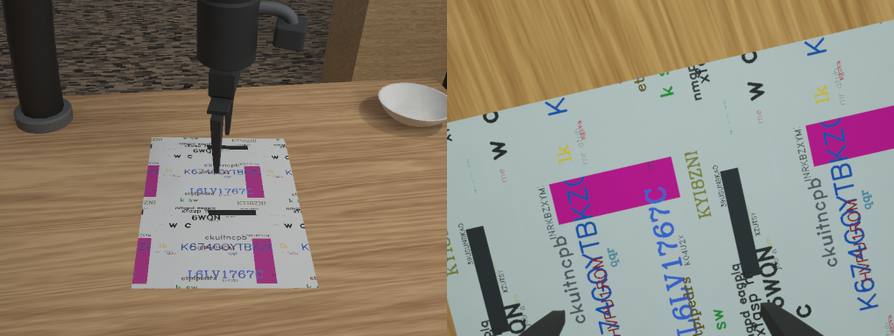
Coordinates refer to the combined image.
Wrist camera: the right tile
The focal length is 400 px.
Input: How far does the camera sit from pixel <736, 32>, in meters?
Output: 0.220
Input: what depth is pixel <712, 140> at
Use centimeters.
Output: 22.3
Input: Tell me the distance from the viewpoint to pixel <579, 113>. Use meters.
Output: 0.222
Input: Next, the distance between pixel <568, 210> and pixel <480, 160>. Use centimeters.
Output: 5.7
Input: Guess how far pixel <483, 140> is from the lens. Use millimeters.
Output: 223
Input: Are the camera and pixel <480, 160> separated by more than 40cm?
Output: No
